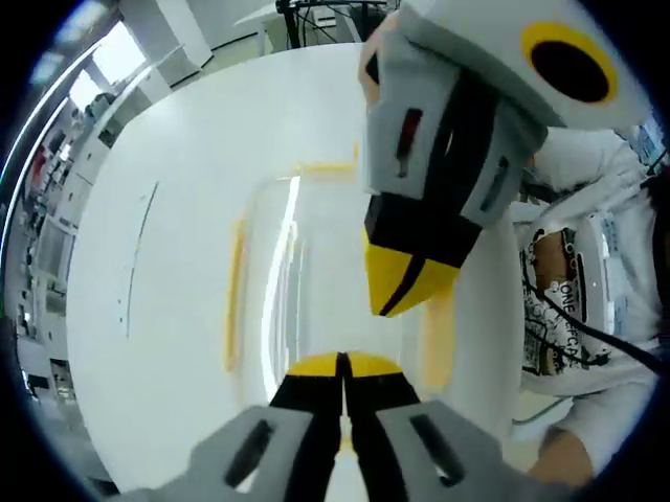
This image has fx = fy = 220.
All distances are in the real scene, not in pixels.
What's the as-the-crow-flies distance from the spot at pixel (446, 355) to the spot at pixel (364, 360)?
14.0 cm
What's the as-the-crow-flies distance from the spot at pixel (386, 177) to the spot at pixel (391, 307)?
6.7 cm
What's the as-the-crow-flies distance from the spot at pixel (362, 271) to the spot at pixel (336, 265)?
2.7 cm
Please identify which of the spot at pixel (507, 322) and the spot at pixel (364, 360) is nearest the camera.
the spot at pixel (364, 360)
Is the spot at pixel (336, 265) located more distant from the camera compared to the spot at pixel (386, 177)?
yes
